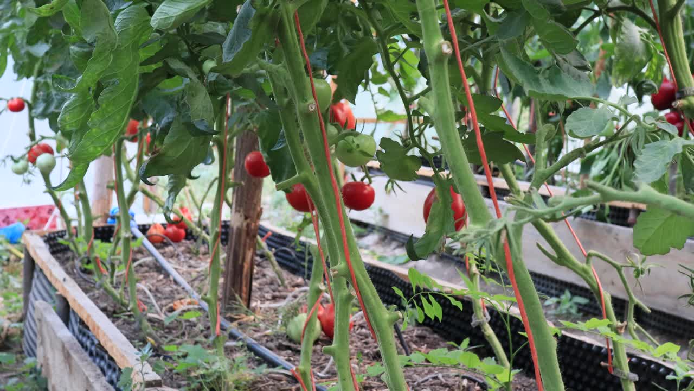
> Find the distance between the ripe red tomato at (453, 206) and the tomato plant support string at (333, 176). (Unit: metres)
Roughly 0.40 m.
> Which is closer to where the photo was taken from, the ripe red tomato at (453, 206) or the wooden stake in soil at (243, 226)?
The ripe red tomato is closest.
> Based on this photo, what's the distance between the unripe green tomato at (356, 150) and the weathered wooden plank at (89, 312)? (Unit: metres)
Roughly 0.89 m in a straight line.
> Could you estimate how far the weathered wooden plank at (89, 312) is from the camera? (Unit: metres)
Roughly 2.01 m from the viewpoint.
